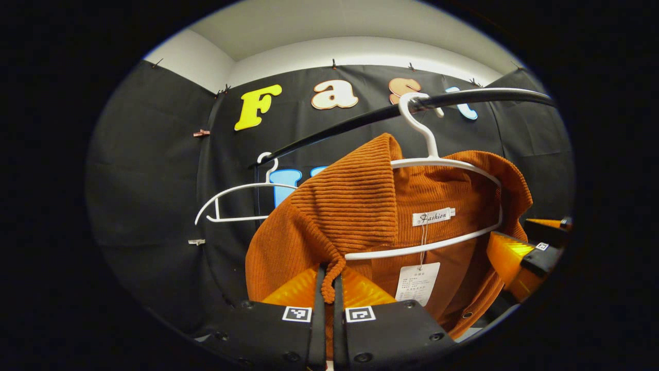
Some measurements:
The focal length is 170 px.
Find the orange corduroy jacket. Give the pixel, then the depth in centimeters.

x=350, y=206, 10.8 centimeters

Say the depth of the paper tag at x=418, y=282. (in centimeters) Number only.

15.3

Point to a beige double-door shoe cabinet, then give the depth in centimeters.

Not in frame.

